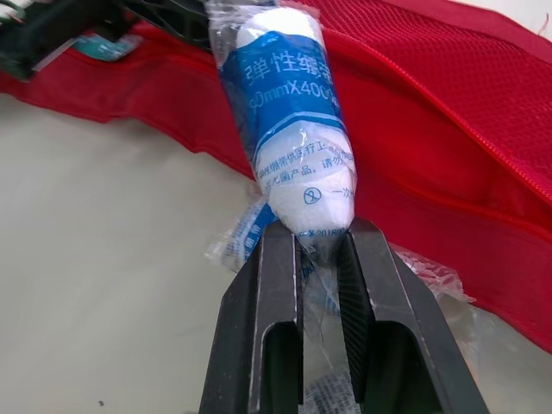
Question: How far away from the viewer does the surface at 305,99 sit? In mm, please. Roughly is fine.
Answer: 93 millimetres

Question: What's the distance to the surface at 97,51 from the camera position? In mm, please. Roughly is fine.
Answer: 175 millimetres

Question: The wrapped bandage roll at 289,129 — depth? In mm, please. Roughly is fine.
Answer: 90 millimetres

